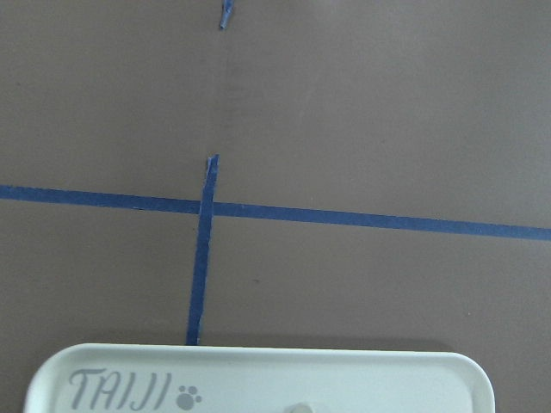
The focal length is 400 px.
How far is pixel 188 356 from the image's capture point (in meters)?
0.27

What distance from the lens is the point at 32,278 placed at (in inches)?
10.52

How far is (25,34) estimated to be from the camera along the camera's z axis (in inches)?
11.65

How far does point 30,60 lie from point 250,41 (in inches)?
6.46

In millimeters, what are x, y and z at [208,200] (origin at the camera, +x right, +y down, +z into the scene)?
(-49, -6, 293)

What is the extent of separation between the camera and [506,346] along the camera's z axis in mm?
307

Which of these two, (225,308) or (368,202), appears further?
(368,202)

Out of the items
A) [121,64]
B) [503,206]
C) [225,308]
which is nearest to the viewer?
[225,308]

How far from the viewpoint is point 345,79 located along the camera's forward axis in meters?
0.33

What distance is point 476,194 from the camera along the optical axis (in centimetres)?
32.5

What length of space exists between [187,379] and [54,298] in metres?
0.10

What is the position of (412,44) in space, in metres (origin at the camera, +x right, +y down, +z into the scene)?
(0.117, -0.141, 0.342)

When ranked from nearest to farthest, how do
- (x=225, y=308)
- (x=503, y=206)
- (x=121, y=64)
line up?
1. (x=225, y=308)
2. (x=121, y=64)
3. (x=503, y=206)

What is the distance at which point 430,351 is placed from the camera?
29.8cm

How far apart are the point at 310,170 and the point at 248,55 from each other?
105 mm

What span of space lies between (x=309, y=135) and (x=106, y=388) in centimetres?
22.7

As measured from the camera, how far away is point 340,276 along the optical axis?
0.976ft

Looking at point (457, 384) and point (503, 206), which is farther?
point (503, 206)

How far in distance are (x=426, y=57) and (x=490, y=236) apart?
0.16 metres

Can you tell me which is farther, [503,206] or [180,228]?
[503,206]

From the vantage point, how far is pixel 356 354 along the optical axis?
283 millimetres

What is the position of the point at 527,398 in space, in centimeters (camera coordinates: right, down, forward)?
(19.1, 14.5, 30.2)

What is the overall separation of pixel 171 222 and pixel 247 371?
11.6 cm
